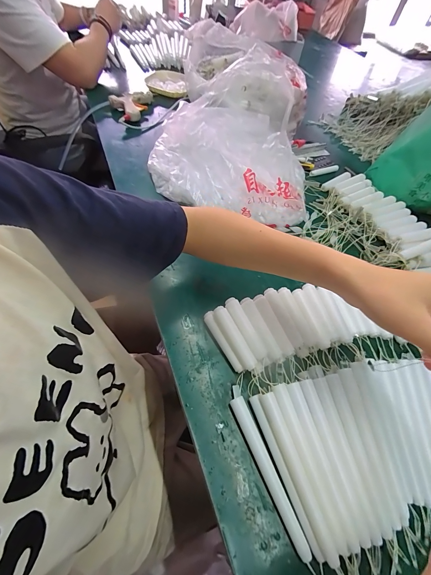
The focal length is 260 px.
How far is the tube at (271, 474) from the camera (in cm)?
27.7
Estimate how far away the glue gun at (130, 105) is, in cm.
70.4
